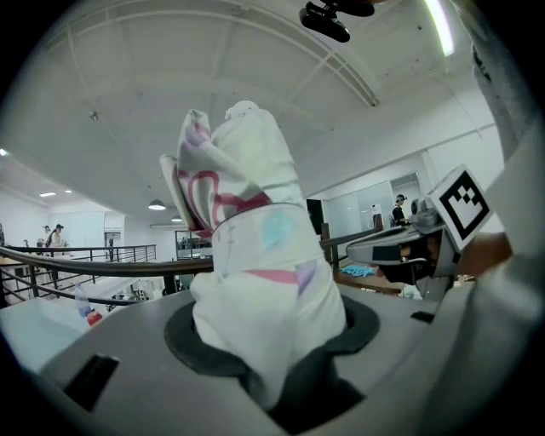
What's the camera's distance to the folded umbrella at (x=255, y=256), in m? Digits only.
0.07
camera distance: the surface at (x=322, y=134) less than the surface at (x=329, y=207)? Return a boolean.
true
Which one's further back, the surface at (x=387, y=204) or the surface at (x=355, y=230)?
surface at (x=355, y=230)
